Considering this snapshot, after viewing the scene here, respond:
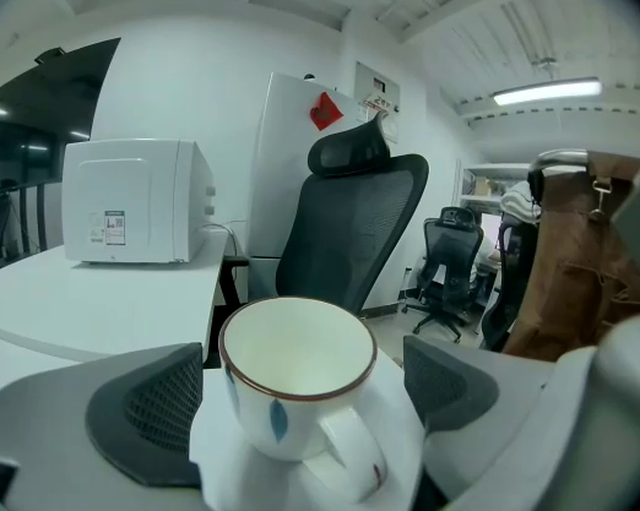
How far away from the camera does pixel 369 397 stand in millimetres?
141

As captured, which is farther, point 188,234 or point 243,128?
point 243,128

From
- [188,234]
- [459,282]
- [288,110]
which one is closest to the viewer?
[188,234]

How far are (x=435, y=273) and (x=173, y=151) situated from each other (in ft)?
5.725

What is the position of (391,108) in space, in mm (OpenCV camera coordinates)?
(603, -1200, 1230)

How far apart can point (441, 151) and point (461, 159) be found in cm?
58.5

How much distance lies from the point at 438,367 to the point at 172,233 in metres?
0.405

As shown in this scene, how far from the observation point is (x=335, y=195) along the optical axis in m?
0.566

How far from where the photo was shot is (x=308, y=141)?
0.723m

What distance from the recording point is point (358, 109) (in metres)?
0.778

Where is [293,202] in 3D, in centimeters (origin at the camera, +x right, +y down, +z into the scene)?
(-11.1, -22.7, 76.6)

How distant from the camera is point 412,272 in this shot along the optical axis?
202.7 cm

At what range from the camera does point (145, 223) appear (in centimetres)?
25.8

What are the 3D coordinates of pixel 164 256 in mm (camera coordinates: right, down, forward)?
(-300, 3, 290)

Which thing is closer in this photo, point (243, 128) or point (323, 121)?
point (323, 121)

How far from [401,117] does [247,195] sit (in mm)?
1429

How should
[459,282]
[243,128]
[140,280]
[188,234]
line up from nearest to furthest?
[140,280], [188,234], [243,128], [459,282]

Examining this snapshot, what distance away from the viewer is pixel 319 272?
0.533 m

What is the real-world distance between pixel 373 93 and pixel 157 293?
1.728 meters

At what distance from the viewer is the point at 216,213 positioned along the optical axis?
1094 millimetres

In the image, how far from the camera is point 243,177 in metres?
1.113

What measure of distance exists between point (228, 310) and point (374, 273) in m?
0.564

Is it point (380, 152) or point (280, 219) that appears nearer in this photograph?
point (380, 152)
